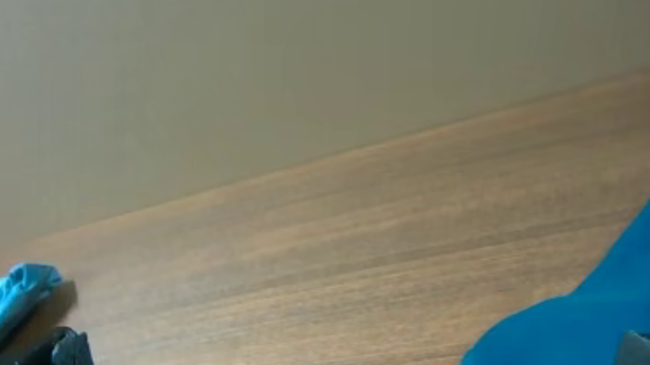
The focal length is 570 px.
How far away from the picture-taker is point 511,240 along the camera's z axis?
406 millimetres

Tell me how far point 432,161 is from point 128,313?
0.319 metres

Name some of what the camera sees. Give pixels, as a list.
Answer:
- blue garment (621, 327)

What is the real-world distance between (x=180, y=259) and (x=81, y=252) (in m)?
0.198

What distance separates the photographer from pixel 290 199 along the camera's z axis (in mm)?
606

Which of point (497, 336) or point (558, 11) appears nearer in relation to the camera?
point (497, 336)

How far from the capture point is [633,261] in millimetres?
325

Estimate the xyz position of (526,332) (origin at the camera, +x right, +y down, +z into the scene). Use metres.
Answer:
(0.112, 0.083, 0.312)

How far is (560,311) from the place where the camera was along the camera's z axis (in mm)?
314

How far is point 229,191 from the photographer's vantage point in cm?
69.0

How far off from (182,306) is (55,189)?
0.365m

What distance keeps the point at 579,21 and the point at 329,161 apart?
30.1 cm

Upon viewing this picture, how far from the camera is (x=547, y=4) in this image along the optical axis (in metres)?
0.525

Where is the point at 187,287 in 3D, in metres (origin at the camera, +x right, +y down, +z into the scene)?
(-0.125, 0.096, 0.535)

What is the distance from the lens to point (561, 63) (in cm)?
55.3

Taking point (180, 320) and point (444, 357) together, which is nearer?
point (444, 357)

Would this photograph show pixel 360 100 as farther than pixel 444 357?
Yes

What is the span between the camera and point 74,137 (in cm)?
71.7
